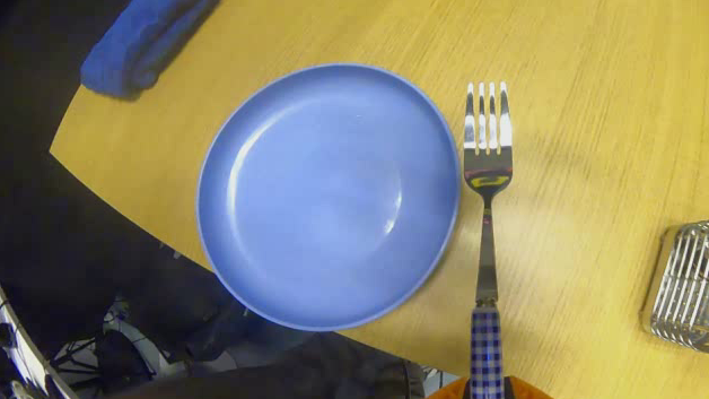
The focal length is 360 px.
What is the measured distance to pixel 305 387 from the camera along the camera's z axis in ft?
1.81

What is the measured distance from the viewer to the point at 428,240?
0.784 feet

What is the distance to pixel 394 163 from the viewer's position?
26.4 centimetres

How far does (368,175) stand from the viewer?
26.9 cm

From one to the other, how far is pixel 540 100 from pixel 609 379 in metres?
0.26

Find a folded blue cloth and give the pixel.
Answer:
[150, 32]

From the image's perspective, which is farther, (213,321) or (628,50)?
(213,321)

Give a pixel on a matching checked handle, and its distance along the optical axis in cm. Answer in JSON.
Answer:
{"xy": [487, 363], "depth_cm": 11.1}

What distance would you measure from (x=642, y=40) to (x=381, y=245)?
32.6 centimetres

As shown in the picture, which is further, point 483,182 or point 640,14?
point 640,14

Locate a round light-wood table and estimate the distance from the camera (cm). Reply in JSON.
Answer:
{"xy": [619, 156], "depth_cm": 22.3}

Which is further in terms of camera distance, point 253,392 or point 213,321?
point 213,321

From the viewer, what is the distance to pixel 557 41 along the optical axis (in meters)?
0.26

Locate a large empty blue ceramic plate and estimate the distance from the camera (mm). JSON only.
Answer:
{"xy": [327, 196], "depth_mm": 277}

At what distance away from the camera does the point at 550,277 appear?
222 mm

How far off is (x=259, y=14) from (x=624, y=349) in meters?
0.53

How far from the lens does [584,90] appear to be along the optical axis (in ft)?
0.79

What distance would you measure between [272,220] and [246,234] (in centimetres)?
2.6

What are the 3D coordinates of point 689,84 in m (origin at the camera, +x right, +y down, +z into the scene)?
(0.288, -0.138, 0.212)

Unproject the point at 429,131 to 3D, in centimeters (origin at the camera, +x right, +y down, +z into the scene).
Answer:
(5.1, -5.5, 24.9)

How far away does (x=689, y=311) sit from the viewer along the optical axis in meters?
0.16
